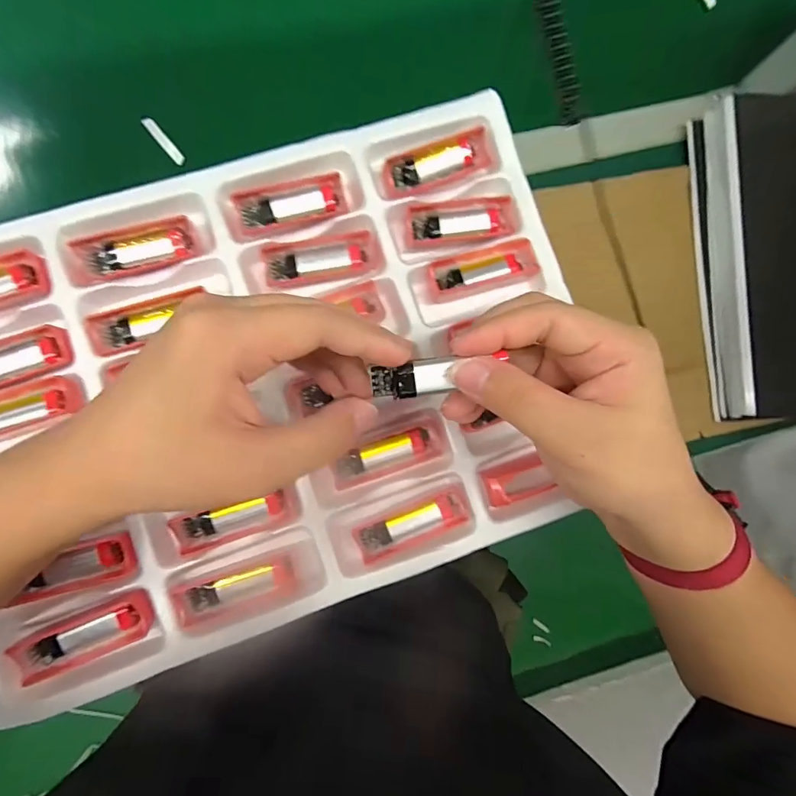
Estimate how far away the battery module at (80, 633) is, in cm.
28.7
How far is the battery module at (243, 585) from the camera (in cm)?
30.2
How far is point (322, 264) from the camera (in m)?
0.32
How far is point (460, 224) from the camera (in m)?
0.33
